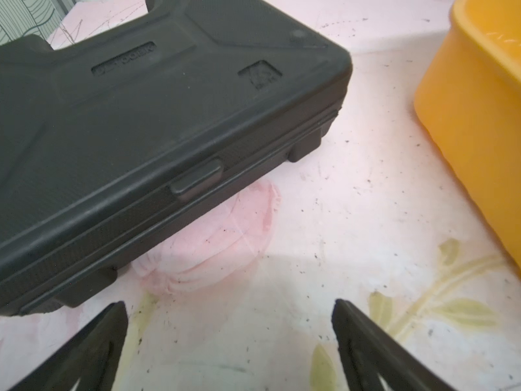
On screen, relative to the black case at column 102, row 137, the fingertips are lower.
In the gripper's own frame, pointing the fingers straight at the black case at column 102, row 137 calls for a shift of 2.5in to the left and 2.4in up.
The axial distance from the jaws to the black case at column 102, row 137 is 1.9in.
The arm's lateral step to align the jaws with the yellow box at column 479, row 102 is 5.4in to the right.
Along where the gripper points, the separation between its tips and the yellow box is 2.5in.
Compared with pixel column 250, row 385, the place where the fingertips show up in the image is higher.
